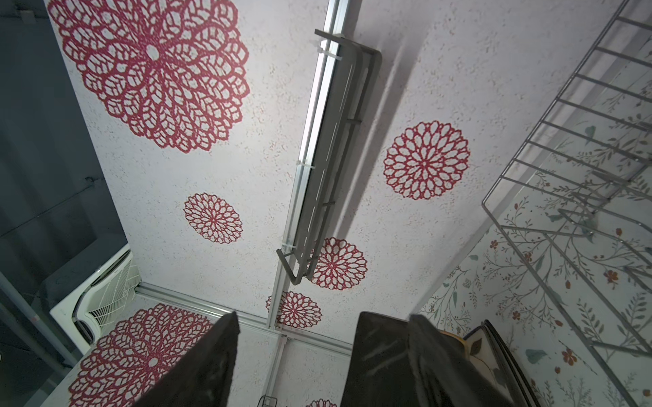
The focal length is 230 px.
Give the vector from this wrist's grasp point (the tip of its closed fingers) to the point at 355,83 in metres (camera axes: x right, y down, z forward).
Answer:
(0.042, -0.194, 0.208)

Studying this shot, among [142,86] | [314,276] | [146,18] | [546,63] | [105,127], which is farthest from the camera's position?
[314,276]

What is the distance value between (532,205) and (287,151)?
0.470 metres

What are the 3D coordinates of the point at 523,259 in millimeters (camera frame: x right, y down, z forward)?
(333, 96, 379)

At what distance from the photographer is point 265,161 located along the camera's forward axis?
1.725 ft

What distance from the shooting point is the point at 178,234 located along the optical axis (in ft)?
2.285

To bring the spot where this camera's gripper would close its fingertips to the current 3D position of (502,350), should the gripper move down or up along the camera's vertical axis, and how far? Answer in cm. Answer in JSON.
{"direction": "down", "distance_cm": 16.7}

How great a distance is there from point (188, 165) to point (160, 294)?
0.587m

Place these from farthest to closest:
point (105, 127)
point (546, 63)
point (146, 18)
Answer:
point (105, 127)
point (146, 18)
point (546, 63)

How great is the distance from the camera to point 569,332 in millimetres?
296

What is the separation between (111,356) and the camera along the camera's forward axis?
27.95 inches

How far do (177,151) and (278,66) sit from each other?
316 millimetres

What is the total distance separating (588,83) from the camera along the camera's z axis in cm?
36.3

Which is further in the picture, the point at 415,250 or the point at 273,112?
the point at 415,250

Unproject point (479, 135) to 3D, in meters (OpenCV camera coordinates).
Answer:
(0.300, -0.114, 0.441)

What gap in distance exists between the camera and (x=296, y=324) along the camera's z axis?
0.872m

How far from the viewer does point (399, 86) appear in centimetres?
41.6

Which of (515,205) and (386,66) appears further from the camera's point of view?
(515,205)

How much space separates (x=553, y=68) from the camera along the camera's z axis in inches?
14.57

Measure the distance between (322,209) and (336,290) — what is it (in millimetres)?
382

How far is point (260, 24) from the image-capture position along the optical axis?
390 mm

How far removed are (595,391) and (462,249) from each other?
0.322m

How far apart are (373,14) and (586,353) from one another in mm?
519

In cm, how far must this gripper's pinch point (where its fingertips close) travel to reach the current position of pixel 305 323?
86.0

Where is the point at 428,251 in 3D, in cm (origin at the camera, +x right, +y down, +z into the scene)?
(27.6, 13.2, 60.3)

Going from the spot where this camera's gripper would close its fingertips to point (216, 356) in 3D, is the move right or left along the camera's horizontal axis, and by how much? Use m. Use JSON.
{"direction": "left", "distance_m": 0.035}

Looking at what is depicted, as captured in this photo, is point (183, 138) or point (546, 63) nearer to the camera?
point (546, 63)
